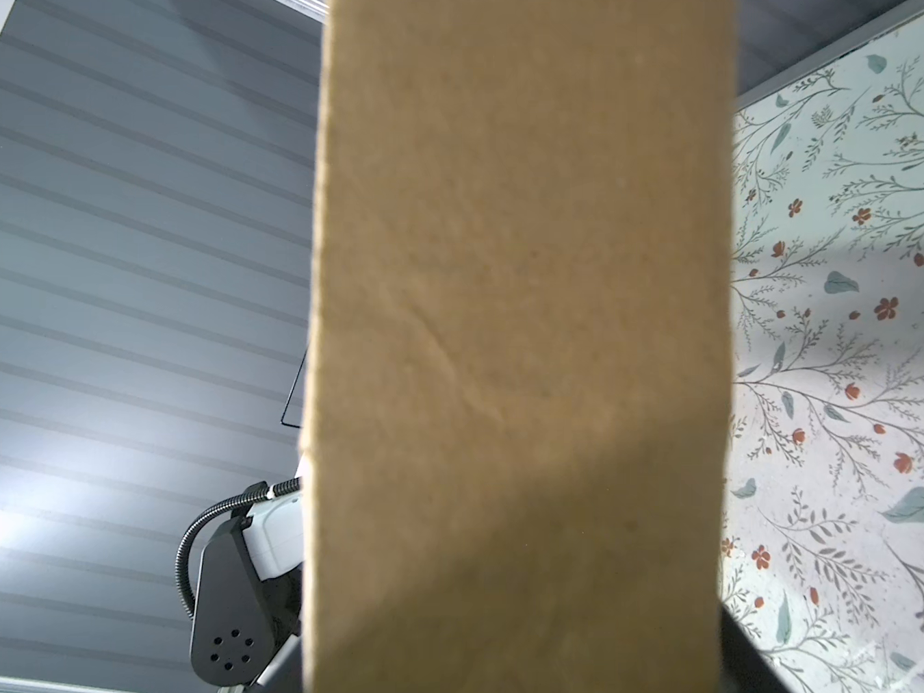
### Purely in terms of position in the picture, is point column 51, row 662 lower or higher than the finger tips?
Lower.

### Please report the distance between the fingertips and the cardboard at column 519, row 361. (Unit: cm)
5.8cm.

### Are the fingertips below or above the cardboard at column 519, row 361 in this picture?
Below.

